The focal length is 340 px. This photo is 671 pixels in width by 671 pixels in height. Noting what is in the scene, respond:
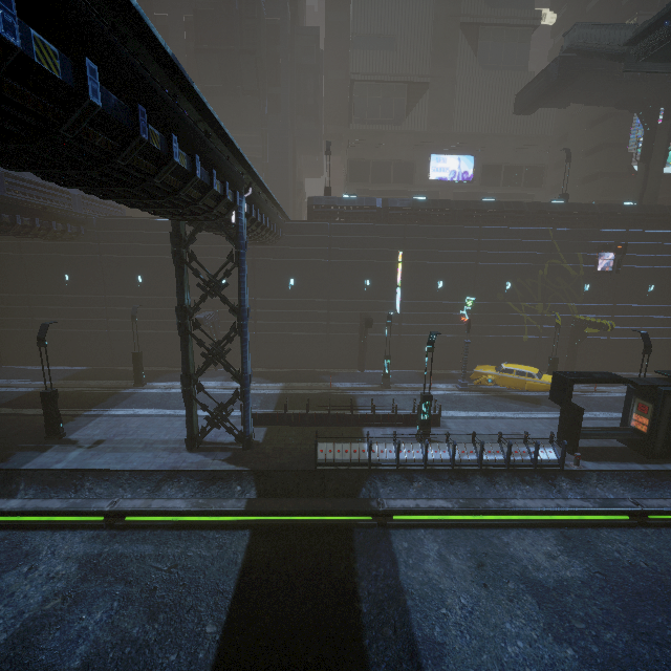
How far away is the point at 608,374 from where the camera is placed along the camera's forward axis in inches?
616

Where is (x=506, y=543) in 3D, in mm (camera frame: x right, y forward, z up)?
(6103, 11945, -7410)

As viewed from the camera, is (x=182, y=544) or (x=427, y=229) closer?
(x=182, y=544)

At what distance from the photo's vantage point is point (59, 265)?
26.6 m

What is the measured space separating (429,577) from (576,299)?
26861mm

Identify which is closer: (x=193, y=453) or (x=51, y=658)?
(x=51, y=658)

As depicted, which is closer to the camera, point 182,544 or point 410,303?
point 182,544

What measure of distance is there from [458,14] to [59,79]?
160ft

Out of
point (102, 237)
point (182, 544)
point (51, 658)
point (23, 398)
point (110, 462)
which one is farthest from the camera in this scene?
point (102, 237)

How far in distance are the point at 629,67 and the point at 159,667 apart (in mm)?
33144

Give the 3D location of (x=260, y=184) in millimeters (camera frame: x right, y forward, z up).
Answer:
(-3400, 15219, 6872)

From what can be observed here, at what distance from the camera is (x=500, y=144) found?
39531 millimetres

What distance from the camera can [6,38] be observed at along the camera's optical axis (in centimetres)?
351

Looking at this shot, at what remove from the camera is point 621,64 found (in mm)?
25016

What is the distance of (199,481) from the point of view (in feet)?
45.9

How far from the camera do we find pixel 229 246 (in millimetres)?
26422

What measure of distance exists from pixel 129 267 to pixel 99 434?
1503 cm

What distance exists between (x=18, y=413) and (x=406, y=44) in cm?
4861

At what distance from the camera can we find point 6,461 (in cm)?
1440

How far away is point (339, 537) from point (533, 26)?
2119 inches

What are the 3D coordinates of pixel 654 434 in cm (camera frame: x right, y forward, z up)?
(1457, 1531, -452)

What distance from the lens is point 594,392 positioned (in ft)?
79.7

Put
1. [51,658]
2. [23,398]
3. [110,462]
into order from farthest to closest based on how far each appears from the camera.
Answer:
[23,398] > [110,462] > [51,658]
